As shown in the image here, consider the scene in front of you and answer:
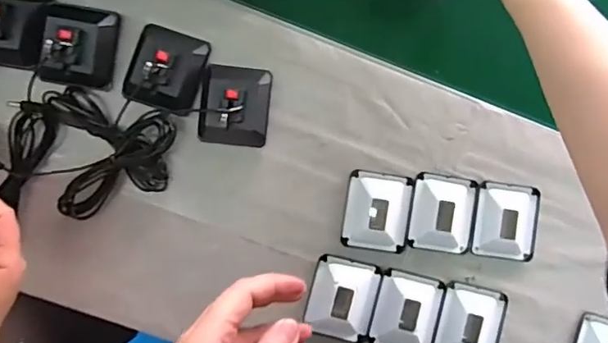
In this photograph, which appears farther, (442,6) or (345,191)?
(442,6)

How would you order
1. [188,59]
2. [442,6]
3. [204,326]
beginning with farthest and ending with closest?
[442,6], [188,59], [204,326]

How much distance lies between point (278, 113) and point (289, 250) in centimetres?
14.1

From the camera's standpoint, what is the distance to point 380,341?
0.559 meters

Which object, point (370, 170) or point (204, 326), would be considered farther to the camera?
point (370, 170)

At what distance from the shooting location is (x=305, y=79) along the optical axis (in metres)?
0.551

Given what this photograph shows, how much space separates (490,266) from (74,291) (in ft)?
1.379

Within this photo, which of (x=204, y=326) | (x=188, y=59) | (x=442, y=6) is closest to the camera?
(x=204, y=326)

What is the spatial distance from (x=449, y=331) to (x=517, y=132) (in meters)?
0.225

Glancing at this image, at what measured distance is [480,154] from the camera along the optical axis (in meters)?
0.558

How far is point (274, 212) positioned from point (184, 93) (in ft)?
0.491

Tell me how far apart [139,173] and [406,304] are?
11.78 inches

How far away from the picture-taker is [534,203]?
1.825 feet

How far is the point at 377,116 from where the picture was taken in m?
0.555

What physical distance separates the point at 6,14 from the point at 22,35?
0.023 metres

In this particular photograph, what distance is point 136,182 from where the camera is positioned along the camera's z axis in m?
0.550

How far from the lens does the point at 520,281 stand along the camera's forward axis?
561mm

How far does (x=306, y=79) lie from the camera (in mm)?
551

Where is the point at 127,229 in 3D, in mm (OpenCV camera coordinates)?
(-172, 55, 558)

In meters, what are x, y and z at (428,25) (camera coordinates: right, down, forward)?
(0.160, -0.185, 0.647)

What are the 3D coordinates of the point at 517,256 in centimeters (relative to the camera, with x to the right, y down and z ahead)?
(23.1, 9.1, 55.7)

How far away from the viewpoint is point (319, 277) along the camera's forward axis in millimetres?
556
